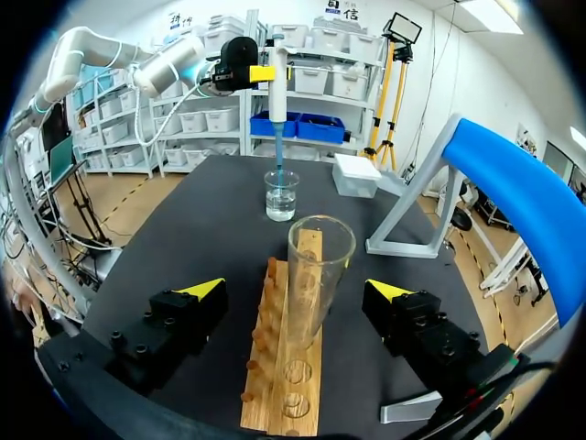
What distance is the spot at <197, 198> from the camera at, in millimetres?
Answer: 419 millimetres
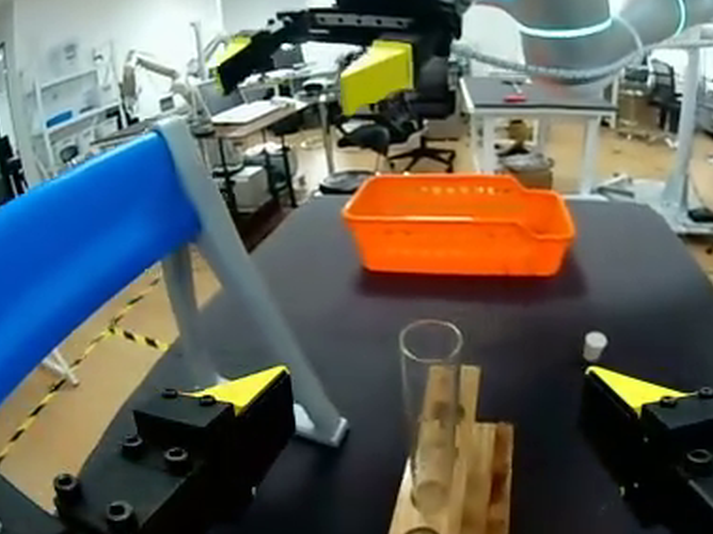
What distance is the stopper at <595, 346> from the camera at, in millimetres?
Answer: 335 millimetres
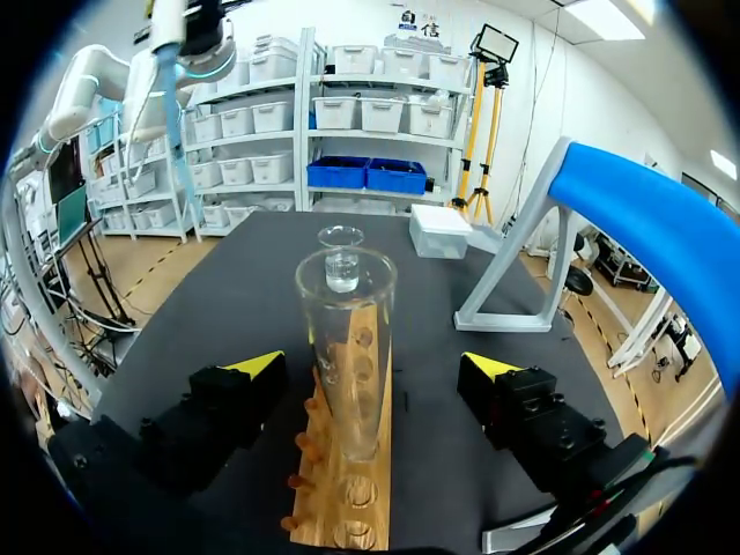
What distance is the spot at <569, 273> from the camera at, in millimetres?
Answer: 1243 millimetres
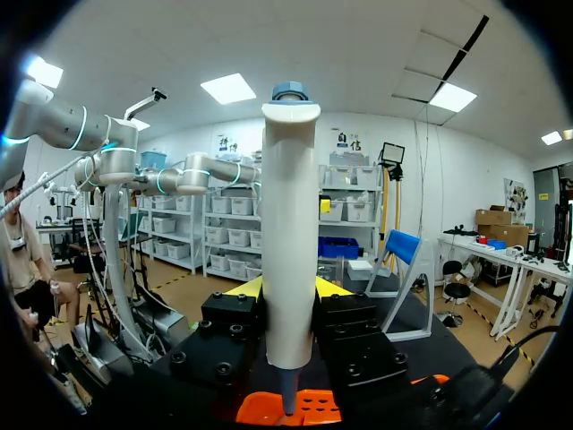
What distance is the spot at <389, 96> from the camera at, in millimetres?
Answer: 1958 millimetres
